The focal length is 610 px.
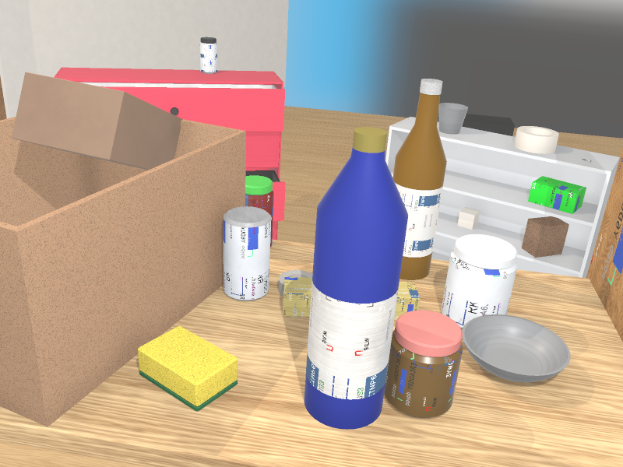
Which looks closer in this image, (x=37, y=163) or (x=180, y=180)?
(x=180, y=180)

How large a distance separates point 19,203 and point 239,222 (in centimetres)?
34.1

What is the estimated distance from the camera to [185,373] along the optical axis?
25.82 inches

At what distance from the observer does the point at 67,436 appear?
0.62 m

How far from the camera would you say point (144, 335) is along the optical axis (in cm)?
74.7

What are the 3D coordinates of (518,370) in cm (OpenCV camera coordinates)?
(25.4, 16.9, 75.1)

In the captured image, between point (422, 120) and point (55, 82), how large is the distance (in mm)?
489

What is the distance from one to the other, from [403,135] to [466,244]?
3.832 ft

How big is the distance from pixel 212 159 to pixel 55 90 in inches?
8.13

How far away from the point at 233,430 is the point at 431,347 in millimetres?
222

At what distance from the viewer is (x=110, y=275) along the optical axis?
0.66 m

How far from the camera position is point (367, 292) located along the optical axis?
22.72 inches

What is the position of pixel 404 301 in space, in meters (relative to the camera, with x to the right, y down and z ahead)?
(0.127, 0.093, 0.832)

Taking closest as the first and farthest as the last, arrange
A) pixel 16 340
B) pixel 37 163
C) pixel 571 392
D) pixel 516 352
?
1. pixel 16 340
2. pixel 571 392
3. pixel 516 352
4. pixel 37 163

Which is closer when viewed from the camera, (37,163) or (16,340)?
(16,340)

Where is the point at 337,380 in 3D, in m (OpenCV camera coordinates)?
(0.027, 0.150, 0.622)

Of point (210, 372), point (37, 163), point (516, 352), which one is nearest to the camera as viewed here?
point (210, 372)

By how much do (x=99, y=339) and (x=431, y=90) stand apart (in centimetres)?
54.3

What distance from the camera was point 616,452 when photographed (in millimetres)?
639

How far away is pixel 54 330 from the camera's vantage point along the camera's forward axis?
1.977 ft

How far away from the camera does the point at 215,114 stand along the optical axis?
206.8cm

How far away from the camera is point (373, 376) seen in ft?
2.05

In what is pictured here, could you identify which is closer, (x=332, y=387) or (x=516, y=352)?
(x=332, y=387)
